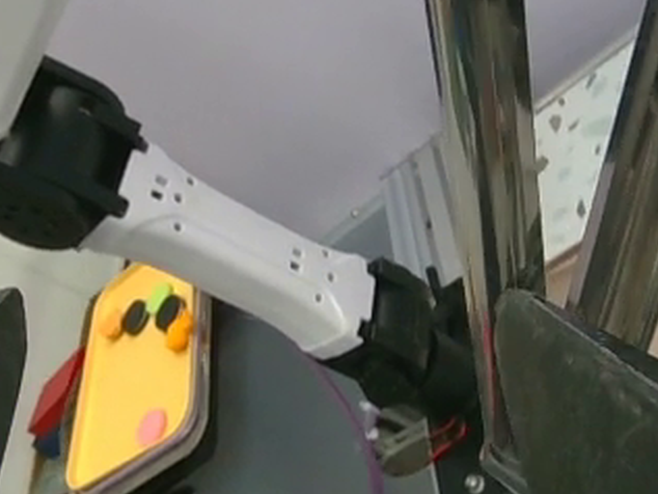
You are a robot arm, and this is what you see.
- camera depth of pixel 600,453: 10.9 cm.
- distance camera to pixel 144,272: 108.1 cm.
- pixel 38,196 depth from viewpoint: 40.3 cm.
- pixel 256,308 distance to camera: 53.3 cm.
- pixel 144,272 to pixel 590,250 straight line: 94.6 cm.
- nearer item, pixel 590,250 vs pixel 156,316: Pixel 590,250.
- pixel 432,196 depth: 81.6 cm.
